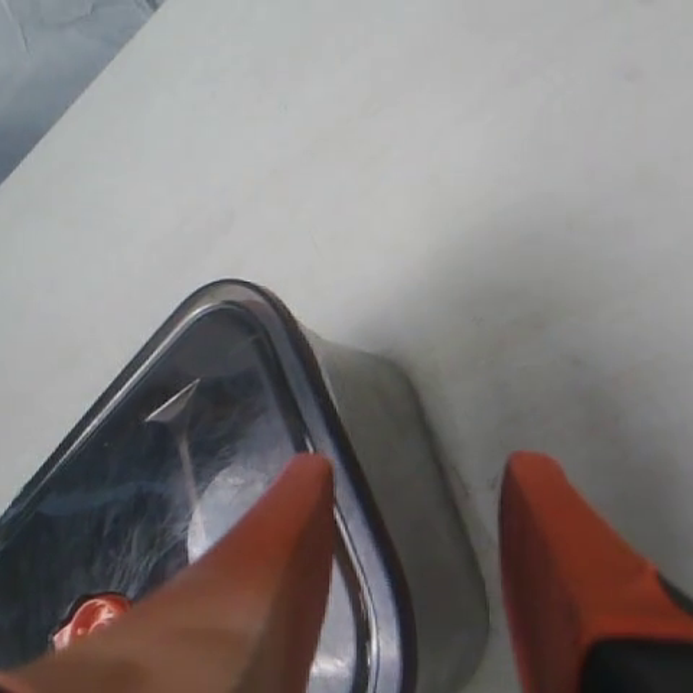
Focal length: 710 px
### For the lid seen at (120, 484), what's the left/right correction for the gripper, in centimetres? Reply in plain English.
9.3 cm to the left to line up with the lid seen at (120, 484).

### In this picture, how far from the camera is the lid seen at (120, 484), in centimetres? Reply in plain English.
The depth is 22.2 cm.

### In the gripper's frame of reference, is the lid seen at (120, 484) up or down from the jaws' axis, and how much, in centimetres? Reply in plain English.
The TCP, moving up or down in the gripper's own frame to center on the lid seen at (120, 484), needs to go 5.4 cm down.

